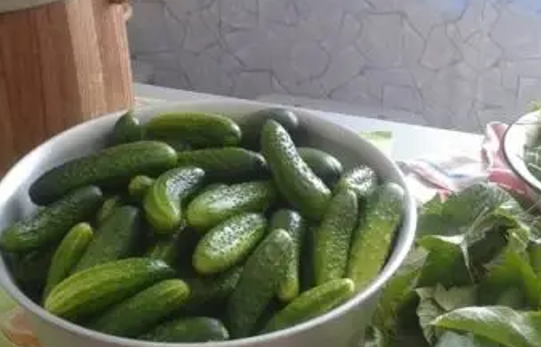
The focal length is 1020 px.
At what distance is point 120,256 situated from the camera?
1.85 feet

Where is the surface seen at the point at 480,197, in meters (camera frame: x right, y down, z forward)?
(0.13, 0.02, 0.66)

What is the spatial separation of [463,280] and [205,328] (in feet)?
0.59

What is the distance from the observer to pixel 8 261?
578 mm

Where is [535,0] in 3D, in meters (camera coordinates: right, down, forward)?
(0.32, -0.21, 1.24)

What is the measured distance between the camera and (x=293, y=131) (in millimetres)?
679

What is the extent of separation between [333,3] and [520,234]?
32.1 inches

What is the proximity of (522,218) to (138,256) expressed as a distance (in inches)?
10.0

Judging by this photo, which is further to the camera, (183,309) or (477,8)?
(477,8)

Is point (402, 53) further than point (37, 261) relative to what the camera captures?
Yes

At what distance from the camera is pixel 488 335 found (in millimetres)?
533

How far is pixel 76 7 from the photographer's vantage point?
2.10 feet

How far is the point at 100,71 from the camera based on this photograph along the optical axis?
0.68m

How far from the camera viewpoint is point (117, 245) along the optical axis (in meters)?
0.57

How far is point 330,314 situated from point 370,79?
933mm

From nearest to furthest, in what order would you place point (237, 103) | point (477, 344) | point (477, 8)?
point (477, 344) → point (237, 103) → point (477, 8)

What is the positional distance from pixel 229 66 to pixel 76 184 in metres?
0.89

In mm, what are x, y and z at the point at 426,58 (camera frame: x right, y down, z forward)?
(211, -156, 1385)

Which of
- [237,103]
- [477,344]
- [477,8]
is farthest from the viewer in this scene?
[477,8]

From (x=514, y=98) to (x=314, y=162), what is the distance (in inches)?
31.2

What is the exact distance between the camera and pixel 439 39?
137cm

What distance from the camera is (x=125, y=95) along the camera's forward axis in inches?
28.7

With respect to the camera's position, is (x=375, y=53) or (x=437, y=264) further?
(x=375, y=53)
